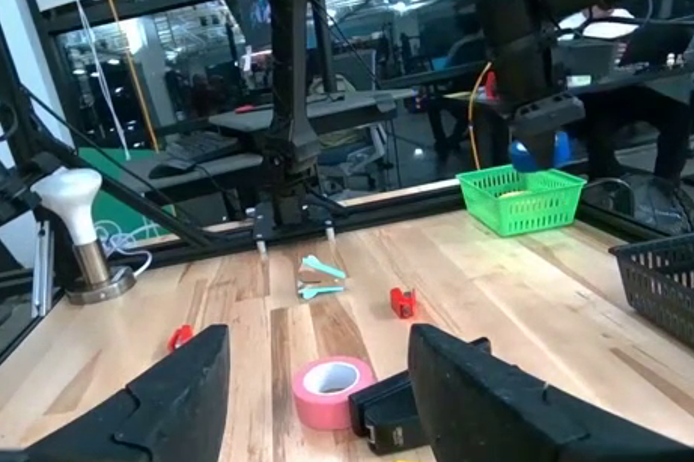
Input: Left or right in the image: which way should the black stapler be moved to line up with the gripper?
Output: left
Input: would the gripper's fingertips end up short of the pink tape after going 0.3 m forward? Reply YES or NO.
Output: NO
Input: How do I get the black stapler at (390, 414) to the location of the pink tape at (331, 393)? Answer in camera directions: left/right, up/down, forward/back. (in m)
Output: 0.034 m to the left; 0.004 m up; 0.035 m forward
